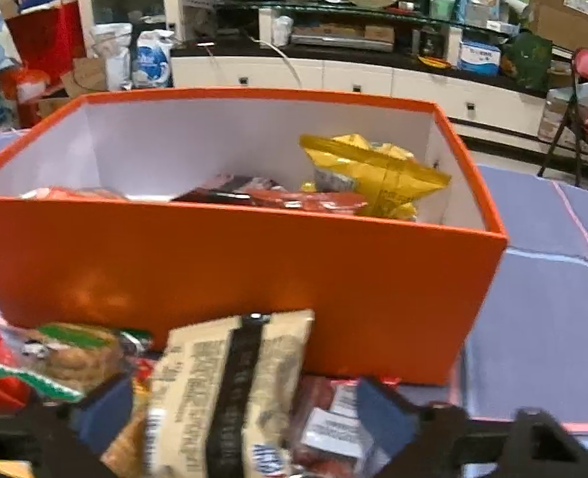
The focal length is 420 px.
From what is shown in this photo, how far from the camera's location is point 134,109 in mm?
317

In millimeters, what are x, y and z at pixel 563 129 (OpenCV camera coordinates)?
(915, -386, 1205)

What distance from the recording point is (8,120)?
4.160ft

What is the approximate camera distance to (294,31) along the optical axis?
1450 mm

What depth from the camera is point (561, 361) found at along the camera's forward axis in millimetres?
232

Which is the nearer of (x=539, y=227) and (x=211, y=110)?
(x=211, y=110)

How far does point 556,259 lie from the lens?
318mm

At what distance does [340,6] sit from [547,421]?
61.67 inches

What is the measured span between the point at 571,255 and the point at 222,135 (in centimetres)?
31.5

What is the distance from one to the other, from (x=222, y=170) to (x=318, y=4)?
1303 mm

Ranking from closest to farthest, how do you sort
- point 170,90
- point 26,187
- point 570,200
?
point 26,187
point 170,90
point 570,200

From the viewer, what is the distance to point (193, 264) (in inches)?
7.21

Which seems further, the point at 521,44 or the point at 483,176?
the point at 521,44

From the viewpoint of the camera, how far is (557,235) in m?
0.345

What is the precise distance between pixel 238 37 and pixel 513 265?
1521mm

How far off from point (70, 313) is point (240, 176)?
0.556 feet

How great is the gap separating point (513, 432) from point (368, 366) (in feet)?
0.468

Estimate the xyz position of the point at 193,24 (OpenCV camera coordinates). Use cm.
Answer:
(-38.1, -87.7, 154.2)

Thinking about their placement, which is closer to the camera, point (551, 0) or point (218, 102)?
point (218, 102)

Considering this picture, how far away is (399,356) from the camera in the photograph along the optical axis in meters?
0.206

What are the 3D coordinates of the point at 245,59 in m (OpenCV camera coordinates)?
(-0.162, -0.647, 1.438)

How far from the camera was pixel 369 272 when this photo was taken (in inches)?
6.86

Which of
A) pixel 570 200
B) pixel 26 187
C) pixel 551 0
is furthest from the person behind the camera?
pixel 551 0
